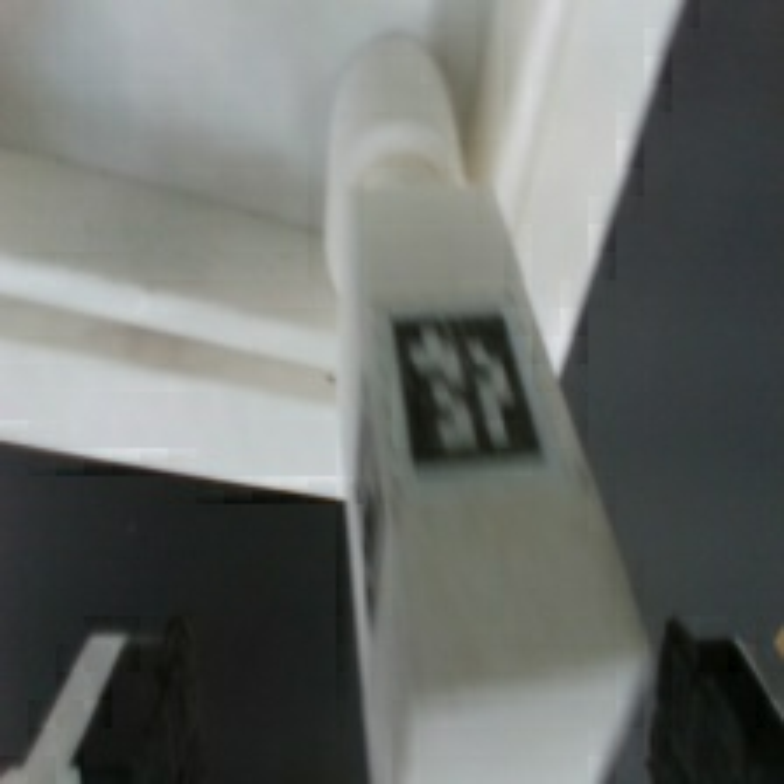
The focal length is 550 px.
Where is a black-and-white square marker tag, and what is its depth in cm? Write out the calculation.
Pixel: (463, 393)
Edge pixels: (403, 396), (521, 379)
Span in the image = √((521 − 403)² + (396 − 379)²) = 119 px
Physical span ≈ 1.9 cm
Depth = focal length × physical span / span in the image = 550 × 1.9 / 119 = 8.8 cm
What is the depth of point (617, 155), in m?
0.123
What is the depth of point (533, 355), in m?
0.091
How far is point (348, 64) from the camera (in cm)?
14.1
